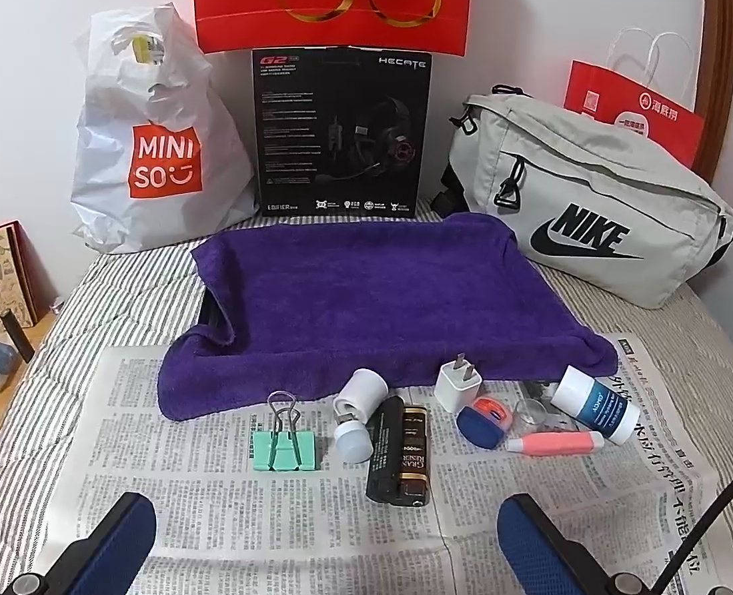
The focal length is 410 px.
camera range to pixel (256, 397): 292 millimetres
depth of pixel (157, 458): 245 millimetres
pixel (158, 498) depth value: 220 millimetres
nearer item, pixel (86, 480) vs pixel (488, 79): pixel (86, 480)
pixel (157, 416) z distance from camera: 275 millimetres
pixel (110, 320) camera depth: 368 millimetres
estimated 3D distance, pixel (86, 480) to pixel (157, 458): 59 millimetres
